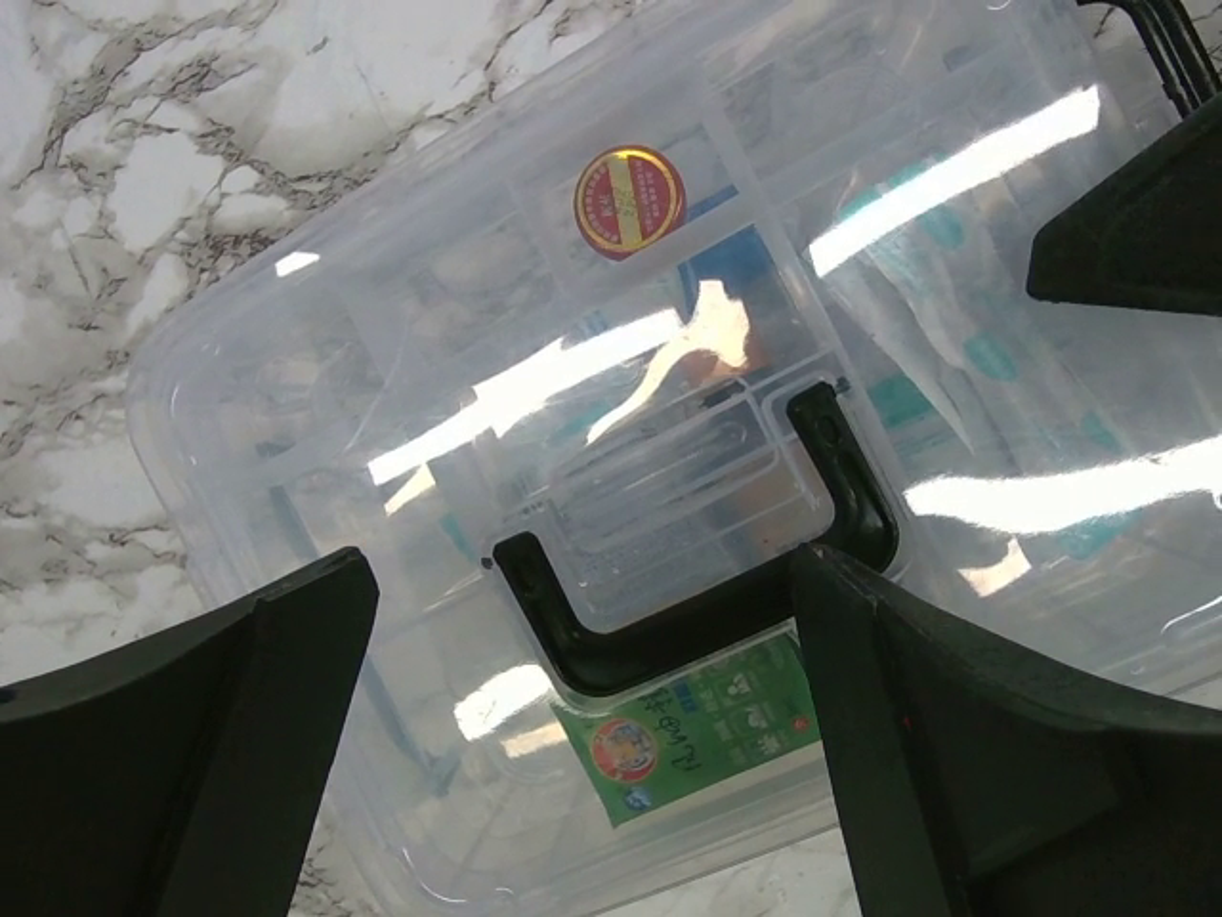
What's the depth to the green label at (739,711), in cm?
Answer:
~16.3 centimeters
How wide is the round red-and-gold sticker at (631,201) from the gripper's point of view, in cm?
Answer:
~2.3 centimeters
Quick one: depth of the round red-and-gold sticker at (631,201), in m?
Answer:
~0.156 meters
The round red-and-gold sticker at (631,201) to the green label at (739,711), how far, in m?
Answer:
~0.111 meters
